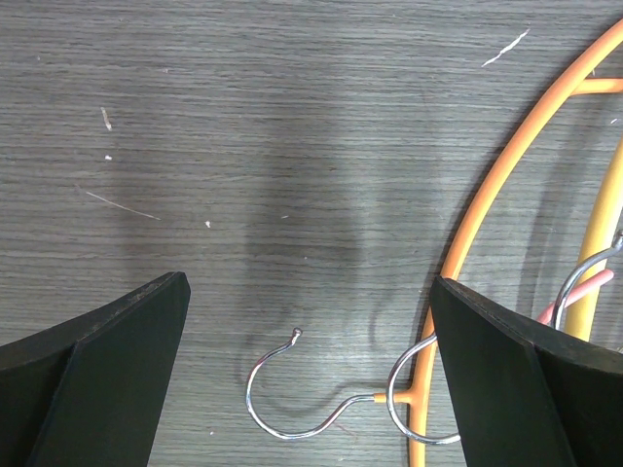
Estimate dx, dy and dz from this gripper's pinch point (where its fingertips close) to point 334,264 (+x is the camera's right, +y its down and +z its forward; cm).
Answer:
(1.3, -0.4, 5.4)

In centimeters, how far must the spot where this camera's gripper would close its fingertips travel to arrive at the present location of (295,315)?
6.2

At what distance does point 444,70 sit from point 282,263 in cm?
11.7

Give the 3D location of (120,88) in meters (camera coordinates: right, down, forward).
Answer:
(-0.088, -0.067, 0.193)

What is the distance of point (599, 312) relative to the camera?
8.09 inches

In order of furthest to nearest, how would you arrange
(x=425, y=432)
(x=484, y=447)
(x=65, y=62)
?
(x=425, y=432) > (x=65, y=62) > (x=484, y=447)

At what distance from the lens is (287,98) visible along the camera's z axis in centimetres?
19.4

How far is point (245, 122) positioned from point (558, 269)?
0.546 feet

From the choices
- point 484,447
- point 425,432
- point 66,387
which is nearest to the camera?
point 66,387

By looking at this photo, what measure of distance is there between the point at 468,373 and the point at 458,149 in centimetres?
11.7

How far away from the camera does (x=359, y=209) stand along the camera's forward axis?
20.0 centimetres

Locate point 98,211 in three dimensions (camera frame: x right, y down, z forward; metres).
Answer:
(-0.101, -0.010, 0.200)

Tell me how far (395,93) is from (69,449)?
0.582ft

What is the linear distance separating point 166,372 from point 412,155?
13.9 cm

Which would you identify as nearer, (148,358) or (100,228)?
(148,358)

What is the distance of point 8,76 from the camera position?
0.192m

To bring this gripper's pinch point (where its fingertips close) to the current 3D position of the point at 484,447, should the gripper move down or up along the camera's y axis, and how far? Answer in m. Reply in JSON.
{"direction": "down", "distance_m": 0.034}

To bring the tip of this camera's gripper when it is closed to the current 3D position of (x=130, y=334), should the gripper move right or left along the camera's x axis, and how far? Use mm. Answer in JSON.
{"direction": "left", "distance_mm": 43}

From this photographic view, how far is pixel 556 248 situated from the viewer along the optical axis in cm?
20.2

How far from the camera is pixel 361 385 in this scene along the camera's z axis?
0.211 metres

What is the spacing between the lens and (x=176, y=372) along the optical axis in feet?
0.689

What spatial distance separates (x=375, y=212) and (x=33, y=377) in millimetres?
156

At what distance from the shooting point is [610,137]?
196 mm

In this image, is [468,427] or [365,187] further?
[365,187]

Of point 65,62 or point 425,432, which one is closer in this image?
point 65,62

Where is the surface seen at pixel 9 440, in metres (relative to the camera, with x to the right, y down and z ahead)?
(-0.046, 0.032, 0.063)

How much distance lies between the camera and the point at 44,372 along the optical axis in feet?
0.233
